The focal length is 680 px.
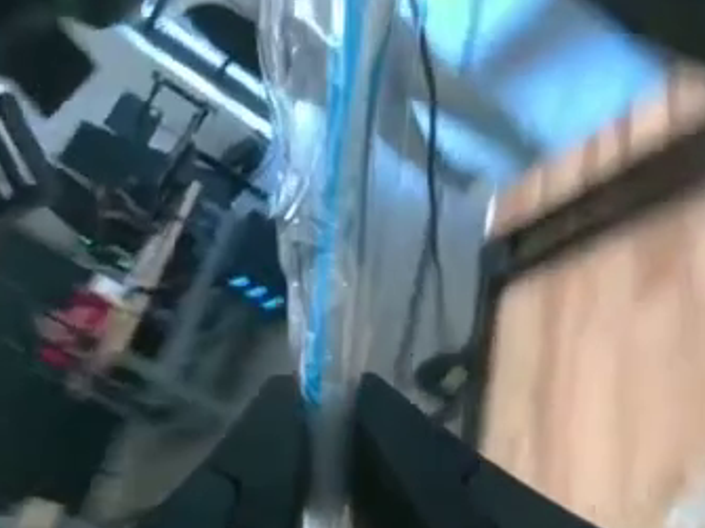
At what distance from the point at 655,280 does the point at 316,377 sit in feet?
2.11

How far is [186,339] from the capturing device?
155.22 inches

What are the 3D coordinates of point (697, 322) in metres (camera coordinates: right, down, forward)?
(0.286, 0.050, 0.610)

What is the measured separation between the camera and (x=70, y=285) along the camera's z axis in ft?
12.37

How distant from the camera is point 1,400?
11.485 feet

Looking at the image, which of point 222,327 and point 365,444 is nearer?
point 365,444

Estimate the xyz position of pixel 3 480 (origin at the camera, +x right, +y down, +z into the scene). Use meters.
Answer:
(-1.882, 1.171, 3.422)

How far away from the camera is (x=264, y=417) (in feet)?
0.28

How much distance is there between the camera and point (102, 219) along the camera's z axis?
13.081 feet

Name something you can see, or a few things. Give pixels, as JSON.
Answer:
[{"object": "clear-wrapped toothbrush", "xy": [329, 173]}]

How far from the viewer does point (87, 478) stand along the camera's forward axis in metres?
3.58

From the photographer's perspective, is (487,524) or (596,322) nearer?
(487,524)

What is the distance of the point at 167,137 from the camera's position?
4.24 m

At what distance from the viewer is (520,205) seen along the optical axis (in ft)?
3.04

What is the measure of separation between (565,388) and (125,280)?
3.56m

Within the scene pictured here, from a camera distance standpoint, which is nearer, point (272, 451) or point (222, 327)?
point (272, 451)

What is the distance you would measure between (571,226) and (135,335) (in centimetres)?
341.6

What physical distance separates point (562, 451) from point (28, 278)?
3667 mm
